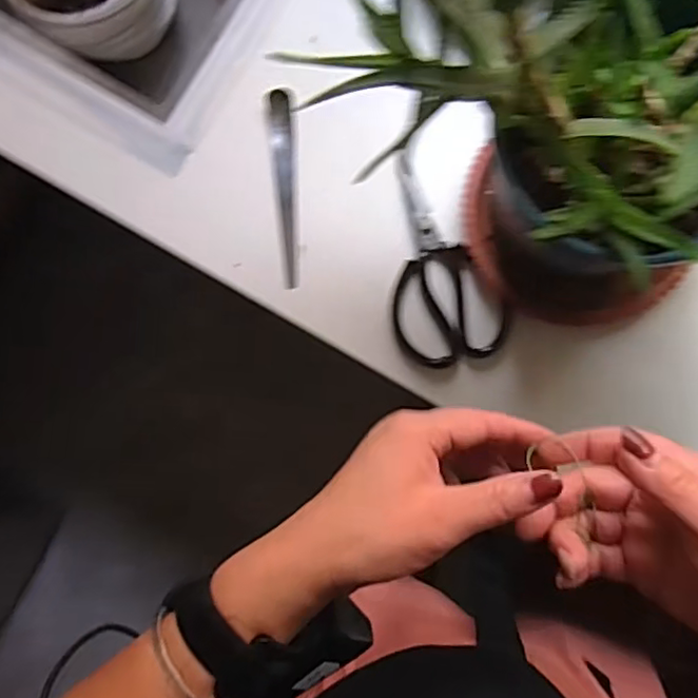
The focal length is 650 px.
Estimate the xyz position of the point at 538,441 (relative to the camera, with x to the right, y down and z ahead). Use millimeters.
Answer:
(96, 47, 329)

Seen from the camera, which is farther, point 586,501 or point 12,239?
point 12,239

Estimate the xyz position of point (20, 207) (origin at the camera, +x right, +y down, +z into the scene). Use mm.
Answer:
(-666, -288, 1311)

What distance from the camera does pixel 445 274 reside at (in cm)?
55.7

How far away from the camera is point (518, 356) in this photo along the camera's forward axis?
544mm

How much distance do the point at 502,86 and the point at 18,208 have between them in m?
1.224

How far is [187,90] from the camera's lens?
0.596 meters

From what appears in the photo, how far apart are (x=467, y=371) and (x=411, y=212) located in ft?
0.480

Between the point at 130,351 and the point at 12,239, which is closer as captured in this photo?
the point at 12,239

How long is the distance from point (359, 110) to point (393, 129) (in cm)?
3.6

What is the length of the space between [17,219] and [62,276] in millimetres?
161

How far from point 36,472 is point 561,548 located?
142.0 cm

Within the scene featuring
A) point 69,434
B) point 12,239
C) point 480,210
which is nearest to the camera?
point 480,210

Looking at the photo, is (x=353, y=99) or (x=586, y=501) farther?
(x=353, y=99)

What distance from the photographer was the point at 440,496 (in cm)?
28.8

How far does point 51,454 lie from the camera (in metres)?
1.476

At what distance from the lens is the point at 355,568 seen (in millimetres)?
286

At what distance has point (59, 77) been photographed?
61.3 cm

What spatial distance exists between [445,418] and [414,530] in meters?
0.058

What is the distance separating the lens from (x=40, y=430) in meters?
1.470

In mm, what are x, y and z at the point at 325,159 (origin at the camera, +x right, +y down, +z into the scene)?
(-21, -168, 575)

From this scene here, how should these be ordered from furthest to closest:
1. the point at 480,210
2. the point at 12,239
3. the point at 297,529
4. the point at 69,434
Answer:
the point at 69,434, the point at 12,239, the point at 480,210, the point at 297,529

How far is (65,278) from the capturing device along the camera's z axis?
1.437 meters
